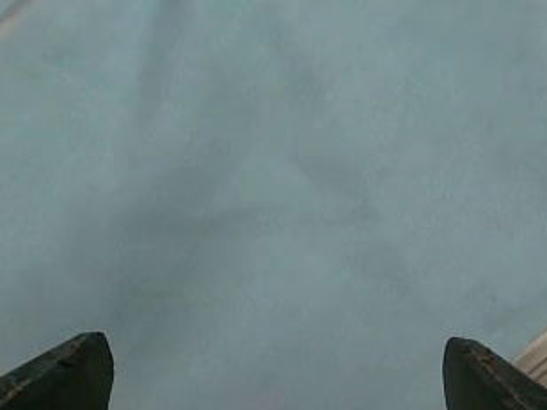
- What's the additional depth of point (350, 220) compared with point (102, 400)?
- Approximately 11.0 centimetres
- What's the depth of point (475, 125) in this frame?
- Approximately 25.2 centimetres
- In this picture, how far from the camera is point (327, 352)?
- Approximately 26.5 centimetres
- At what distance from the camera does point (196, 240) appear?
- Approximately 25.0 centimetres
